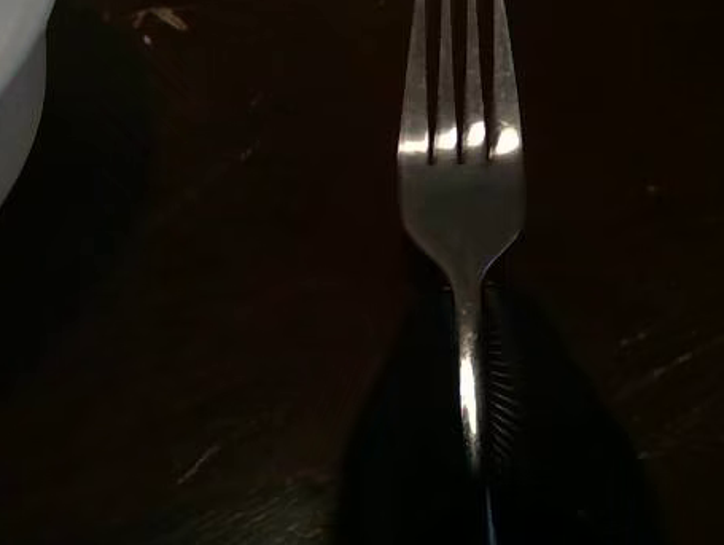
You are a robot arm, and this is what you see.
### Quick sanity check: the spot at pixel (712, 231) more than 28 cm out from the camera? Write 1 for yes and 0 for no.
0

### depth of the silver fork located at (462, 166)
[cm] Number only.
10.8

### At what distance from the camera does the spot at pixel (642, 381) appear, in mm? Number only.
105

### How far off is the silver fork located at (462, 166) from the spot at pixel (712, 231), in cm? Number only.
5.1

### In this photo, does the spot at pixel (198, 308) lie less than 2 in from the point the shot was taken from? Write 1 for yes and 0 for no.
0

